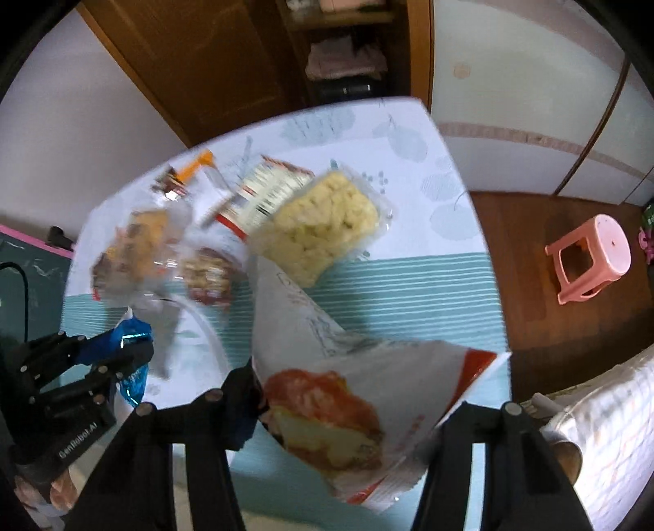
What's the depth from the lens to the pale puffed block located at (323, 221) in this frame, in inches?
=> 6.5
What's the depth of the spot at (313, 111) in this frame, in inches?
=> 10.0
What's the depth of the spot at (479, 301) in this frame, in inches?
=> 6.1
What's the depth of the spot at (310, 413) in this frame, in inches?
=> 3.0
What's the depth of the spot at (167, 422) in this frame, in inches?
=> 2.5
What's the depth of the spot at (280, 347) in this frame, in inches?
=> 3.8
